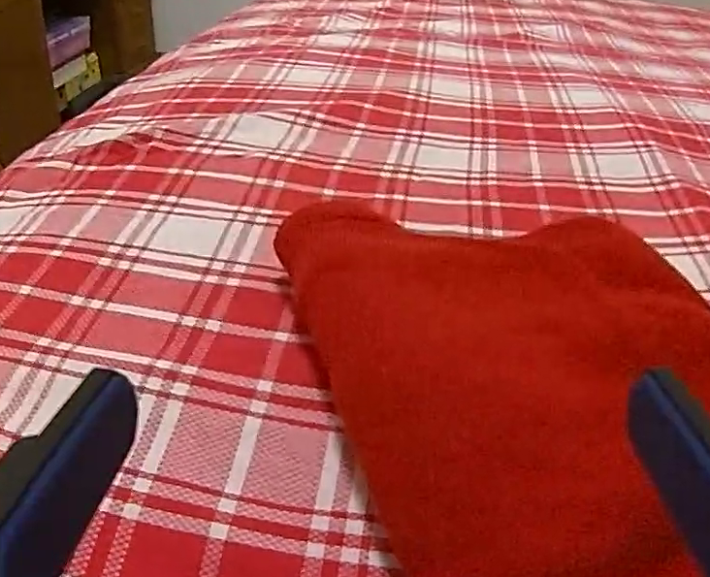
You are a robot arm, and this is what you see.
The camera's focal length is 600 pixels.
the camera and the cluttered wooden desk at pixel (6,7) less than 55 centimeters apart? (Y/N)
N
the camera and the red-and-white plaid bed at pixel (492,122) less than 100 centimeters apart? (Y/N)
Y
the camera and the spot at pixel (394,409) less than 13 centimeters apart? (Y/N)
N
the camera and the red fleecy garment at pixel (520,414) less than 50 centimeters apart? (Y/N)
Y
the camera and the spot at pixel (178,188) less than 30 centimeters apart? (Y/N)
N
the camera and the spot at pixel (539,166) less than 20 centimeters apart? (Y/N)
N
